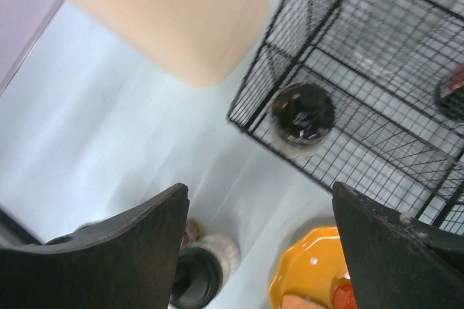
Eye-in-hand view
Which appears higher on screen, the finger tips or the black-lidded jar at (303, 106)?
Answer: the black-lidded jar at (303, 106)
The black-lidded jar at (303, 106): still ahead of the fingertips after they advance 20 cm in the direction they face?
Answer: nope
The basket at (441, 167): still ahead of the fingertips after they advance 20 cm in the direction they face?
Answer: nope
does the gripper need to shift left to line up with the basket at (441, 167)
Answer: nope
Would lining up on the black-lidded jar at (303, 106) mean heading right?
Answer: yep
